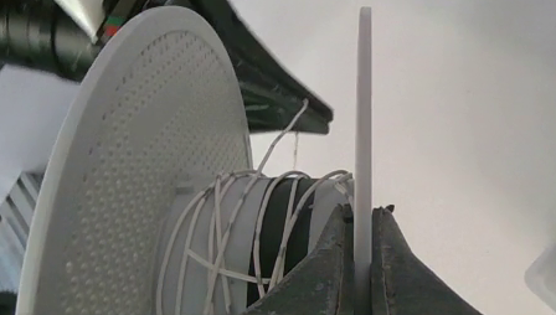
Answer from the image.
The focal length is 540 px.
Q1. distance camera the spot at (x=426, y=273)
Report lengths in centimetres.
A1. approx. 9.4cm

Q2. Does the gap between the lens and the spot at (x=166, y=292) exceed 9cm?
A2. yes

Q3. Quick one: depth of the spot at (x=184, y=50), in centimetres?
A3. approx. 18.2cm

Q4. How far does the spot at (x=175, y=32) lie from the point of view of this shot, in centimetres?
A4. approx. 17.7cm

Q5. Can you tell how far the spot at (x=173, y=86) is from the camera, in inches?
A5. approx. 6.9in

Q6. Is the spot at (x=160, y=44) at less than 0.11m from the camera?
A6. no

